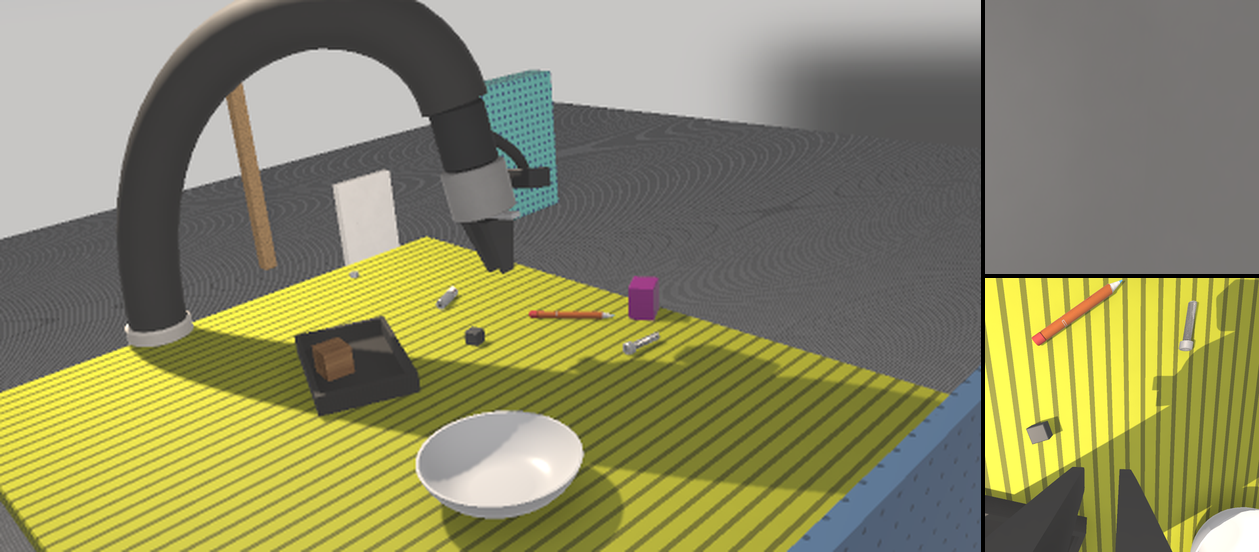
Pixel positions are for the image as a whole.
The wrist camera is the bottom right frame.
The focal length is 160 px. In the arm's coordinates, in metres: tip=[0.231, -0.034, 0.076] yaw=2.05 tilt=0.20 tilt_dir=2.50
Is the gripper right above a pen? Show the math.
Pen: pixel (1075, 313)
Spot straight below the gripper: (1097, 428)
Offset right in the image ≈ -0.026 m
Offset up in the image ≈ 0.126 m
Image right, in the arm's axes = (cos(yaw), sin(yaw)) = (cos(2.05), sin(2.05)) = (-0.461, 0.887)
Image up, in the arm's axes = (-sin(yaw), cos(yaw)) = (-0.887, -0.461)
Move = offset right · image right + offset up · image up = -0.026 · (-0.461, 0.887) + 0.126 · (-0.887, -0.461) = (-0.100, -0.081) m
Target = tip + move = (0.231, -0.034) + (-0.100, -0.081) = (0.131, -0.115) m
Length of the move = √((-0.100)² + (-0.081)²) = 0.129 m
Lined up (within 0.02 m)? 0.129 ≥ 0.02, so no
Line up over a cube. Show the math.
Cube: pixel (1039, 432)
Spot straight below the gripper: (1097, 428)
Offset right in the image ≈ -0.062 m
Offset up in the image ≈ 0.000 m
Image right, in the arm's axes = (cos(yaw), sin(yaw)) = (cos(2.05), sin(2.05)) = (-0.461, 0.887)
Image up, in the arm's axes = (-sin(yaw), cos(yaw)) = (-0.887, -0.461)
Move = offset right · image right + offset up · image up = -0.062 · (-0.461, 0.887) + 0.000 · (-0.887, -0.461) = (0.029, -0.055) m
Target = tip + move = (0.231, -0.034) + (0.029, -0.055) = (0.260, -0.089) m
Length of the move = √(0.029² + (-0.055)²) = 0.062 m
Already lined up (within 0.02 m)? 0.062 ≥ 0.02, so no
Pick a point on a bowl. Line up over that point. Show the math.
Bowl: pixel (1229, 532)
Spot straight below the gripper: (1097, 428)
Offset right in the image ≈ 0.217 m
Offset up in the image ≈ -0.172 m
Image right, in the arm's axes = (cos(yaw), sin(yaw)) = (cos(2.05), sin(2.05)) = (-0.461, 0.887)
Image up, in the arm's axes = (-sin(yaw), cos(yaw)) = (-0.887, -0.461)
Move = offset right · image right + offset up · image up = 0.217 · (-0.461, 0.887) + (-0.172) · (-0.887, -0.461) = (0.053, 0.272) m
Target = tip + move = (0.231, -0.034) + (0.053, 0.272) = (0.284, 0.238) m
Length of the move = √(0.053² + 0.272²) = 0.277 m
Already lined up (within 0.02 m)? 0.277 ≥ 0.02, so no
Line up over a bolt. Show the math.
Bolt: pixel (1188, 327)
Spot straight below the gripper: (1097, 428)
Offset right in the image ≈ 0.103 m
Offset up in the image ≈ 0.125 m
Image right, in the arm's axes = (cos(yaw), sin(yaw)) = (cos(2.05), sin(2.05)) = (-0.461, 0.887)
Image up, in the arm's axes = (-sin(yaw), cos(yaw)) = (-0.887, -0.461)
Move = offset right · image right + offset up · image up = 0.103 · (-0.461, 0.887) + 0.125 · (-0.887, -0.461) = (-0.158, 0.034) m
Target = tip + move = (0.231, -0.034) + (-0.158, 0.034) = (0.073, 0.000) m
Length of the move = √((-0.158)² + 0.034²) = 0.162 m
Already lined up (within 0.02 m)? 0.162 ≥ 0.02, so no
